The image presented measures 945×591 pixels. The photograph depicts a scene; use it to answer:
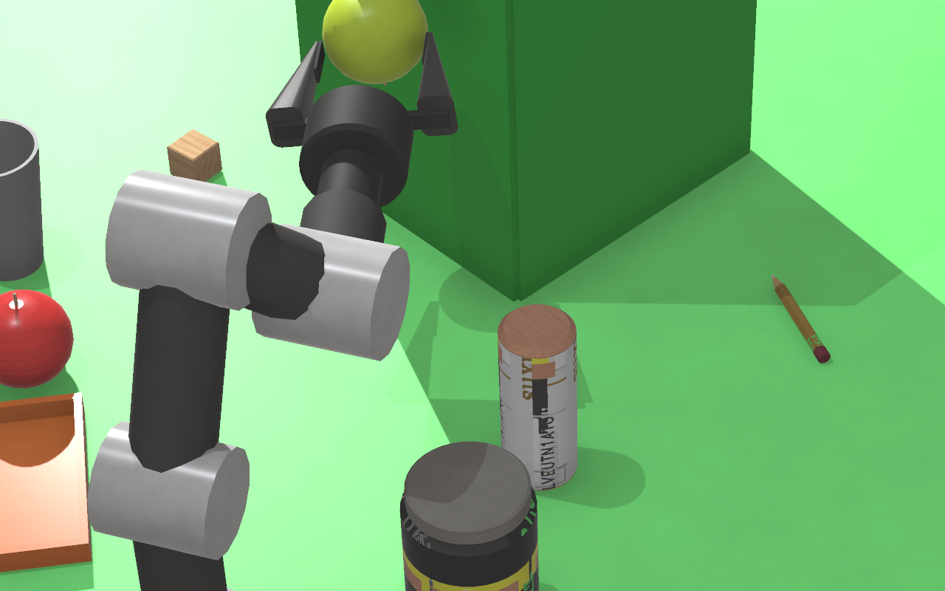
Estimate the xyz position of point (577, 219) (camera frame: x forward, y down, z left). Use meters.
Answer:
(2.066, -0.057, -0.079)

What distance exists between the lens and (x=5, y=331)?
1.967 m

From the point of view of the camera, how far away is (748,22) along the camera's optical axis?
209.9 cm

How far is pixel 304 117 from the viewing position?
6.057ft

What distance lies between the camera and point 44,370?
77.97 inches

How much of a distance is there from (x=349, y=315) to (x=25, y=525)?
14.60 inches

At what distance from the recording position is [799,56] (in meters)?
2.285

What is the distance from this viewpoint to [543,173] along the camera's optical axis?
6.583ft

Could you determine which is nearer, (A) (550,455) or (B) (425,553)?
(B) (425,553)

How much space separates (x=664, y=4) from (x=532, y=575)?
47.4 centimetres

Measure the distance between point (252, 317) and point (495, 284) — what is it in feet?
1.384

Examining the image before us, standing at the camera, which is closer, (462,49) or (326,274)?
(326,274)

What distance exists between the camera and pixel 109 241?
162.3 cm

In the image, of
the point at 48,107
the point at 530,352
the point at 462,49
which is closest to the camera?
the point at 530,352

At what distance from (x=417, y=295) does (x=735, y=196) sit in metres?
0.270

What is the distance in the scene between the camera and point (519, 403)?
1.860m

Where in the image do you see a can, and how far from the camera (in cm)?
(539, 392), 184.9 cm

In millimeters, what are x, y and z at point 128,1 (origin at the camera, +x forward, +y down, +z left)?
(2374, -253, 297)

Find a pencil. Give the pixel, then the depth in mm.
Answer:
(801, 321), 2026 mm
